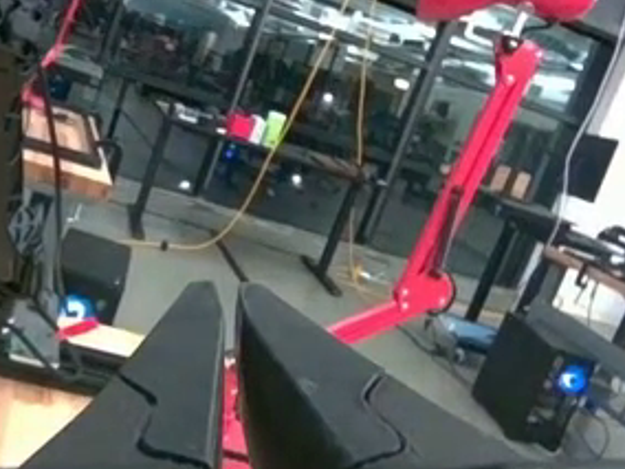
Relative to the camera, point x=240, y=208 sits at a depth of 4.80 m.
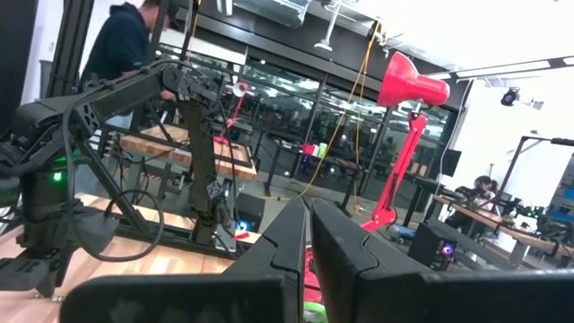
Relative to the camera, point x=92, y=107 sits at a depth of 0.40 m.
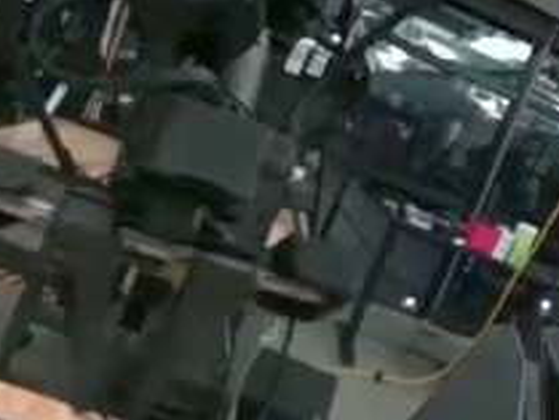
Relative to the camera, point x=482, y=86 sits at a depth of 4.54 m.
